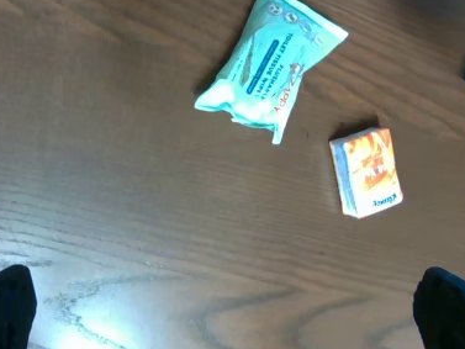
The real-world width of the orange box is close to 5.3cm.
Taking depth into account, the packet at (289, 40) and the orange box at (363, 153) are 12.4cm apart.
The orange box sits 36.2cm from the camera.
